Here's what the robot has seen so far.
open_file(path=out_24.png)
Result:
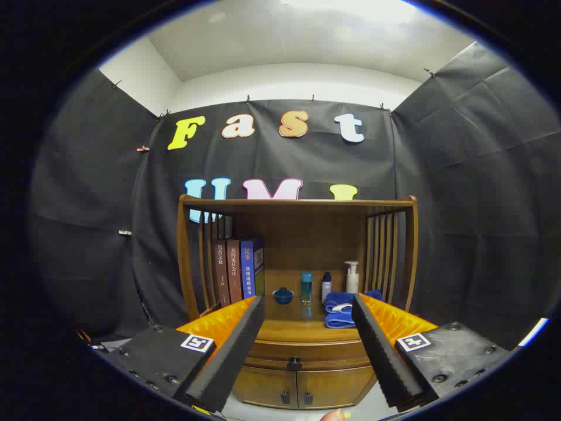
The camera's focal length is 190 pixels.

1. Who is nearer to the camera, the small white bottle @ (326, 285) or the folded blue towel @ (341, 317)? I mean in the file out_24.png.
folded blue towel
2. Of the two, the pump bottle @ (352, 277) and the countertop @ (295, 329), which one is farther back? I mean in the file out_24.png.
pump bottle
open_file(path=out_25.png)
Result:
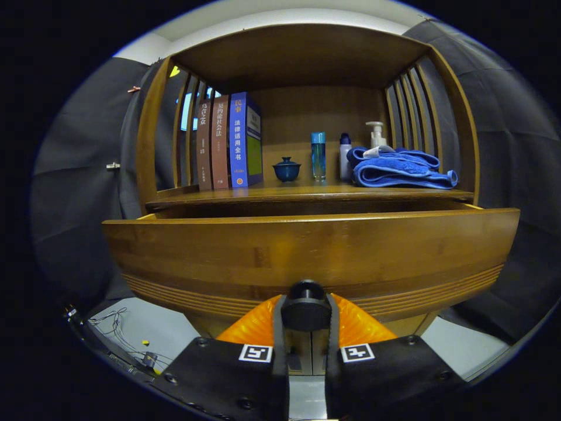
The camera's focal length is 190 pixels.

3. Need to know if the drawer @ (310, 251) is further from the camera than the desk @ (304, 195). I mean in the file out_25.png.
no
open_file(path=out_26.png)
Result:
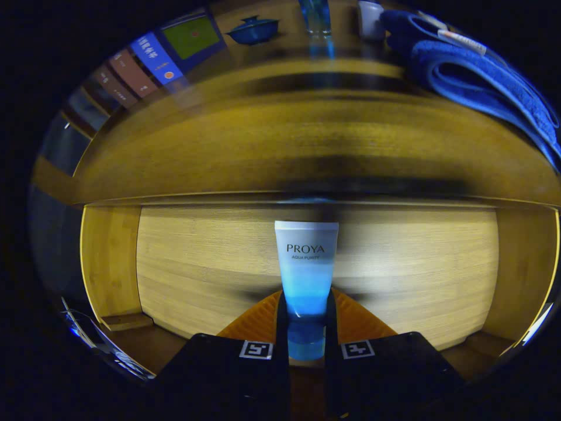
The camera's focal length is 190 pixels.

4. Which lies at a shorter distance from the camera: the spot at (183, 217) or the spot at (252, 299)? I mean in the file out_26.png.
spot at (252, 299)
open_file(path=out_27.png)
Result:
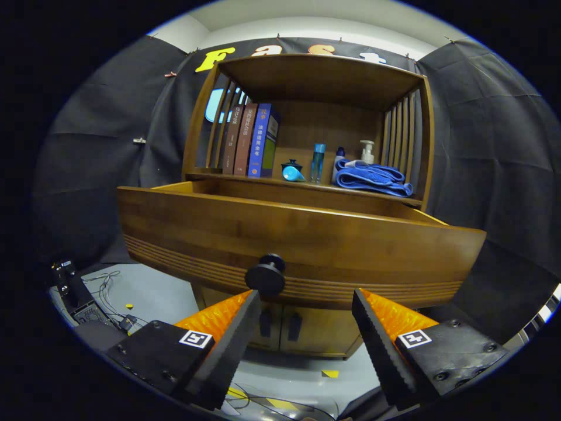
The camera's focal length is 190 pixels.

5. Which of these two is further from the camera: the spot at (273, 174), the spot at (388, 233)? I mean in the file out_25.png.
spot at (273, 174)
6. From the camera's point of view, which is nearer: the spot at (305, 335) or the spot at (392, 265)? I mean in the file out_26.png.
spot at (305, 335)
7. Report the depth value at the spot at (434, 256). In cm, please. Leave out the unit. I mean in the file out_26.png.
12.7
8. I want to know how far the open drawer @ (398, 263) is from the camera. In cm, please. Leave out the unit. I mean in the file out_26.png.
13.6
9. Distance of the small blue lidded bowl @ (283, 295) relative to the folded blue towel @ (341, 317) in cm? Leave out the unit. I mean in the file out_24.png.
23.5
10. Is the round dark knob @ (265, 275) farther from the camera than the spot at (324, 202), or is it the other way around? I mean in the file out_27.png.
spot at (324, 202)
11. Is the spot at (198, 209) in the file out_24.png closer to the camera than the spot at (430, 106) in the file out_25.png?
no
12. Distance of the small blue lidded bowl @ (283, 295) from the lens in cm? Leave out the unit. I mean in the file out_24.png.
58.2
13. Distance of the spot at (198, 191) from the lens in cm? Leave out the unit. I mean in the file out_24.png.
110.5
